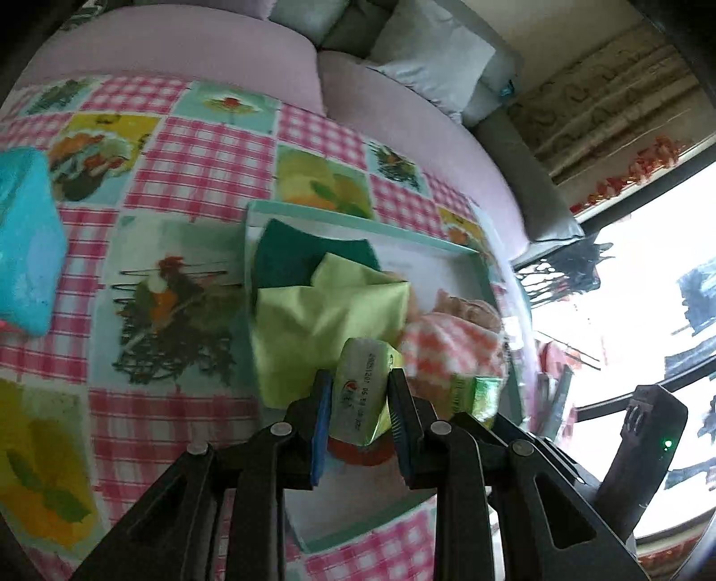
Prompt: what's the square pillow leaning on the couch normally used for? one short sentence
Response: It's for resting or leaning on comfortably.

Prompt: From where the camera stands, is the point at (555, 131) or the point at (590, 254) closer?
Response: point at (555, 131)

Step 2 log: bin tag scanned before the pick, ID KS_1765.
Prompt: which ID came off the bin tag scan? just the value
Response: KS_1765

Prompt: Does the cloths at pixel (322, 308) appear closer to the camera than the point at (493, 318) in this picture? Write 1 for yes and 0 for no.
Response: 1

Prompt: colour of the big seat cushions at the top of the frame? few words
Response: Pale pink / mauve

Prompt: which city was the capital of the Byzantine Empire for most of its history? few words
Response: Constantinople

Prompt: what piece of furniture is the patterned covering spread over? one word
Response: Table

